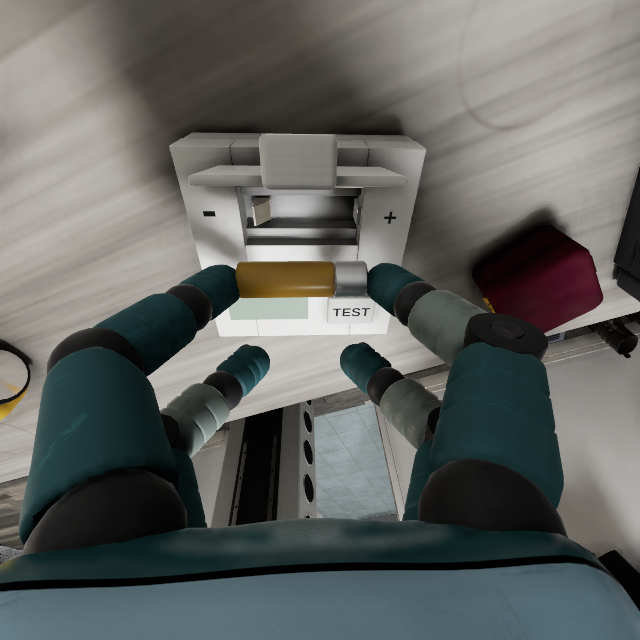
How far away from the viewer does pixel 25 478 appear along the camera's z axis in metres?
2.21

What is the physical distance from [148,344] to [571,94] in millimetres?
225

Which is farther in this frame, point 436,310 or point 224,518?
point 224,518

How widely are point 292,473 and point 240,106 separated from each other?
686 mm

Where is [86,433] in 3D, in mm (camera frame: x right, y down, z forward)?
(-36, 17, 47)

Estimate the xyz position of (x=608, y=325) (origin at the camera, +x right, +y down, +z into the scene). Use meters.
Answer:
(1.246, 0.024, 1.318)

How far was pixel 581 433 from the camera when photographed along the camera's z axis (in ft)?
4.00

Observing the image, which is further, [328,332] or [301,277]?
[328,332]

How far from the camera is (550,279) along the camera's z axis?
0.18 metres

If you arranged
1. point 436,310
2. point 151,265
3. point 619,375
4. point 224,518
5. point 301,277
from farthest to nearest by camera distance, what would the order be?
point 619,375
point 224,518
point 151,265
point 301,277
point 436,310

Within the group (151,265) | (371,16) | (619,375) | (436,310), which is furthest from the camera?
(619,375)

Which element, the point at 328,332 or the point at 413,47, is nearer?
the point at 413,47

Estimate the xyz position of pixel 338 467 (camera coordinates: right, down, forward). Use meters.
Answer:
(0.140, 1.115, 2.309)

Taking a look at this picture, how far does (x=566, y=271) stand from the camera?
0.18m

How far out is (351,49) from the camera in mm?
141

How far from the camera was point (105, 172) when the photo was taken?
17.0 centimetres

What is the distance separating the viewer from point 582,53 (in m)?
0.15

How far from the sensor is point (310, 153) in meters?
0.09

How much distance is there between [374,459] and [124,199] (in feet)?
7.87

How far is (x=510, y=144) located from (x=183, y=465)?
8.55 inches

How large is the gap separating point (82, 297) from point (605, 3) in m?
0.34

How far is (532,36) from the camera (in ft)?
0.46

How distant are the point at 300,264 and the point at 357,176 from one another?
0.119 feet
